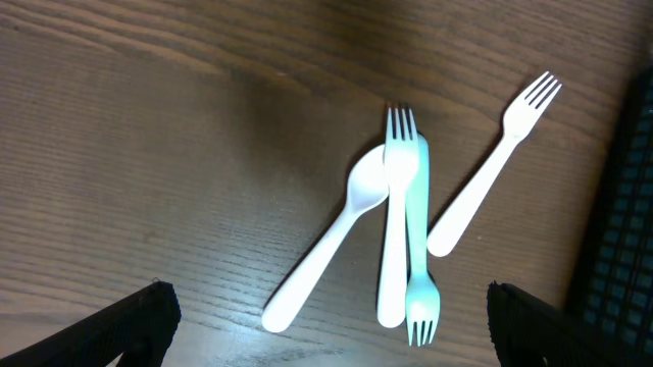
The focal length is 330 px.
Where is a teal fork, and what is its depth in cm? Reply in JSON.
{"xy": [422, 295], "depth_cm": 24.1}
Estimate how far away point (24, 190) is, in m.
0.222
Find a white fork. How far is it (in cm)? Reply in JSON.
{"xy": [524, 111], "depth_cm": 25.3}
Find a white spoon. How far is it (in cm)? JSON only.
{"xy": [365, 184], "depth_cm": 23.7}
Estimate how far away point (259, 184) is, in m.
0.238
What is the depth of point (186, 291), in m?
0.234
